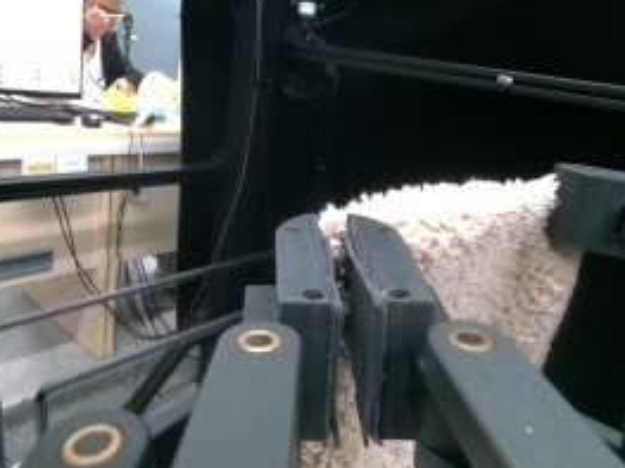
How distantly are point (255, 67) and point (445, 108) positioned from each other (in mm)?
457

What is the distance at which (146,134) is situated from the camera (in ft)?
4.831

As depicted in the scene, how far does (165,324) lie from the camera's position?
1839mm

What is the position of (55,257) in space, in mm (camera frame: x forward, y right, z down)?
(1400, -721, 67)

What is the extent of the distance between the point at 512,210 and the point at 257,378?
0.123 meters

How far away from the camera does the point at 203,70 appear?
1242 mm

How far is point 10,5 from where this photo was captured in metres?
1.365

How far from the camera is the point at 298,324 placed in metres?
0.082

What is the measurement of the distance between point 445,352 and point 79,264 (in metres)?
1.536

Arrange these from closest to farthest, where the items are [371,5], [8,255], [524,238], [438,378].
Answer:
1. [438,378]
2. [524,238]
3. [371,5]
4. [8,255]

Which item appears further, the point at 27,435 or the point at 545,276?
the point at 27,435

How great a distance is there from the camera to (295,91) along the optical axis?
133.2 centimetres

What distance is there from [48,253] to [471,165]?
1117 millimetres

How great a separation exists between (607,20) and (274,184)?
0.826 meters

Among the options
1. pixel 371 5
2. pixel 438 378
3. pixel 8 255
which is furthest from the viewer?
pixel 8 255

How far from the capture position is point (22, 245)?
1.317 m

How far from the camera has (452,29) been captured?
106.7 centimetres

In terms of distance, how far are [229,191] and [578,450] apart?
4.325 ft

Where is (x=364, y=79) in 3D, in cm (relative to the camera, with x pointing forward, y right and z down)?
(124.2, 12.3, -36.9)

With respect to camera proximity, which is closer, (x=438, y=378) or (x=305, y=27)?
(x=438, y=378)

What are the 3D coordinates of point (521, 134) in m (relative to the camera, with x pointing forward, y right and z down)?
(1.036, 0.407, -0.196)

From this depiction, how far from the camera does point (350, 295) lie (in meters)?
0.098

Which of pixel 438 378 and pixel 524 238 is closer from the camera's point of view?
pixel 438 378
